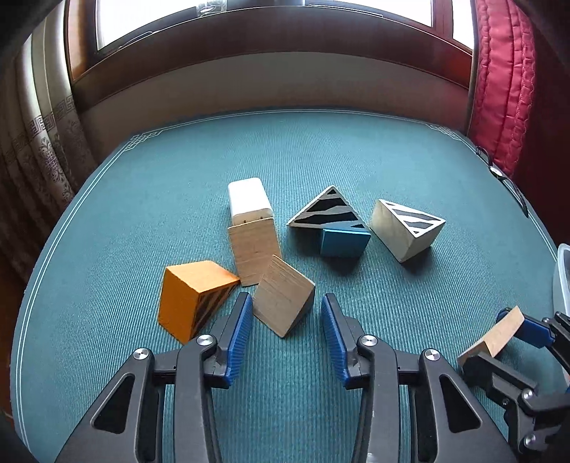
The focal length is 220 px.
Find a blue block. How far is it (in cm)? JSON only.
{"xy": [337, 243], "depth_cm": 13.6}
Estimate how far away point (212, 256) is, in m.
0.15
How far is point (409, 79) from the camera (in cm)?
32.9
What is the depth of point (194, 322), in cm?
10.7
